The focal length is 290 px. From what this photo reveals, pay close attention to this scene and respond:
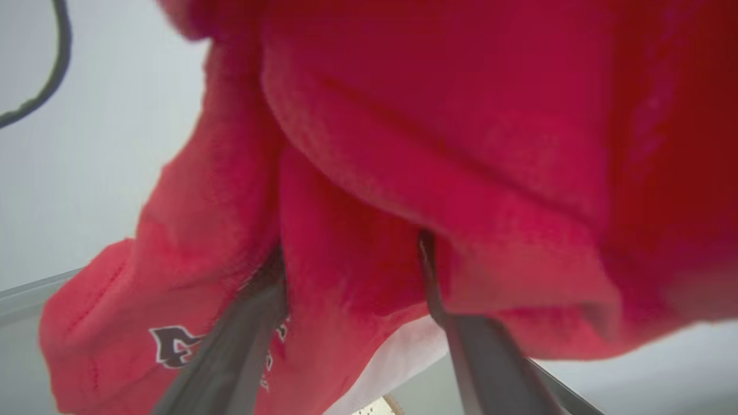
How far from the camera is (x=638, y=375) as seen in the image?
1.490 ft

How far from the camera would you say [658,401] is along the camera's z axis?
437mm

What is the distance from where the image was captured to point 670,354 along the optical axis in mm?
417

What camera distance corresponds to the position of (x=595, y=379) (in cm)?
50.7
